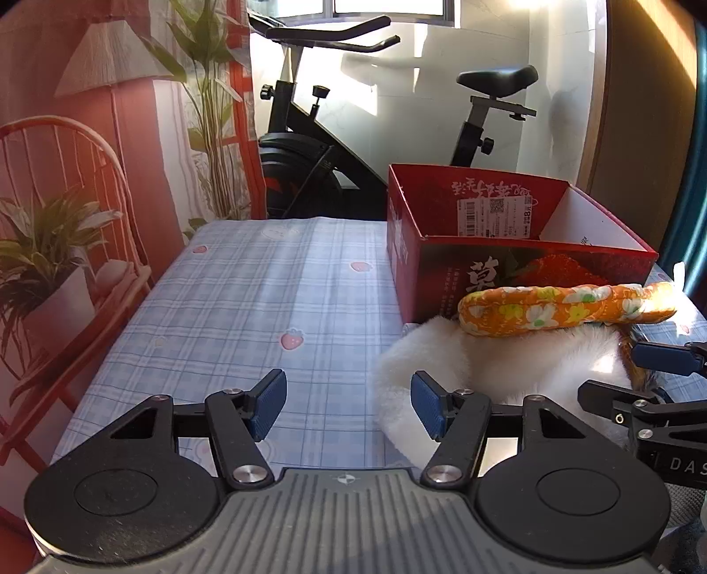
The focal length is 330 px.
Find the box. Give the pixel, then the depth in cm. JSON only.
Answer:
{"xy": [508, 247], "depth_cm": 25.7}

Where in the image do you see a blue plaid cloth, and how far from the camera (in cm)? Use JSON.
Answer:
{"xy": [265, 300], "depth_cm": 39.9}

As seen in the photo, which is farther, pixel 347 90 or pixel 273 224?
pixel 347 90

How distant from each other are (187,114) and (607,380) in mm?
784

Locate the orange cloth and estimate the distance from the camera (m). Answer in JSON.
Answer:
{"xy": [561, 307], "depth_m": 0.194}

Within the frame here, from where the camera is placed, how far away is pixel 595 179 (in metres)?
0.542

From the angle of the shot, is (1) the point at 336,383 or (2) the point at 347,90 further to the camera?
(2) the point at 347,90

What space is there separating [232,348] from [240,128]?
0.681 meters

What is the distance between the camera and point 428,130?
109.6 centimetres

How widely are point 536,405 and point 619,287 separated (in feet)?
0.610

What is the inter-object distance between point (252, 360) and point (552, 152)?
956 mm

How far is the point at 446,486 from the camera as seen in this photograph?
0.056 meters

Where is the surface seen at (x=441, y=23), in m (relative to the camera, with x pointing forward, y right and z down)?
(0.884, 0.357, -1.047)

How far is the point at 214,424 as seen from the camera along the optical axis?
0.254 ft

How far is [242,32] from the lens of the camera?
2.041 ft

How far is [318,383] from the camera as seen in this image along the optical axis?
0.302 meters

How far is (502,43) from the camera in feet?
2.674

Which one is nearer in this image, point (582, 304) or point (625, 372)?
point (625, 372)

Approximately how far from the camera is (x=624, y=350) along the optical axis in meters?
0.166

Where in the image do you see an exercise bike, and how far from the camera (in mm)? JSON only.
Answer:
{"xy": [318, 146], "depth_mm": 942}

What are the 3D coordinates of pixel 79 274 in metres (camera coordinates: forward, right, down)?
(0.383, -0.411, -0.038)
